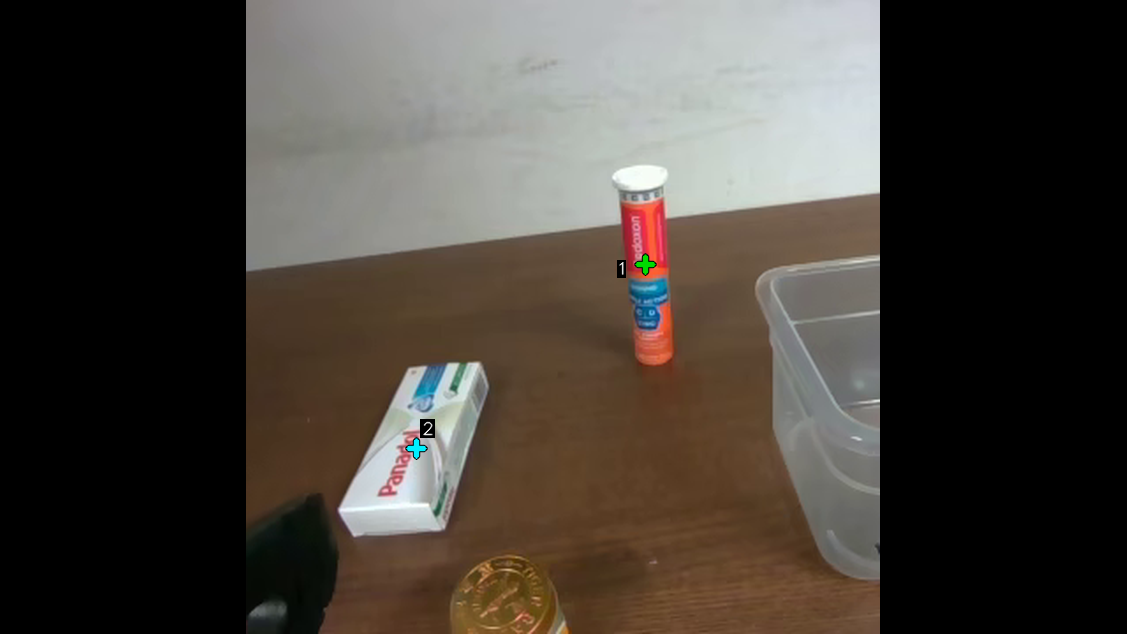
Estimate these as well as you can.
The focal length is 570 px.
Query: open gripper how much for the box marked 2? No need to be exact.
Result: 55 millimetres.
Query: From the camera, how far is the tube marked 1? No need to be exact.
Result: 363 millimetres.
